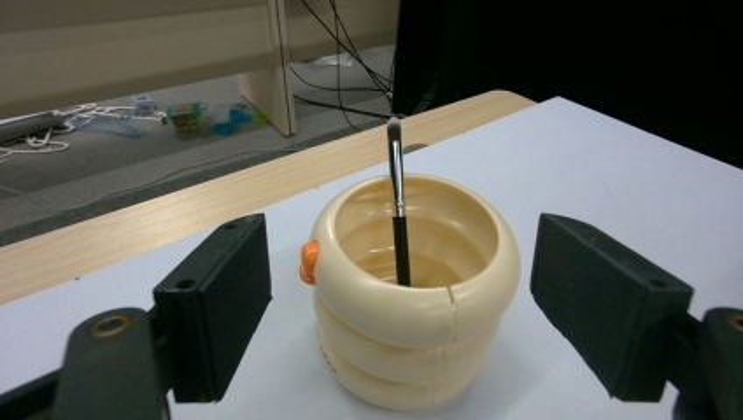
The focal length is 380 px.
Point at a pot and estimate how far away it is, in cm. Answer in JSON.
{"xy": [414, 293], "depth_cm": 15.2}
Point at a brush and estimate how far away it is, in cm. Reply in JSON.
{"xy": [398, 210], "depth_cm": 20.5}
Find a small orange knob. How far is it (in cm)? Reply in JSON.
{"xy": [309, 261], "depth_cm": 17.5}
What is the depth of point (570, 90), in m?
1.016
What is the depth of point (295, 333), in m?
0.247
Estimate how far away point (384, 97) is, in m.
2.070
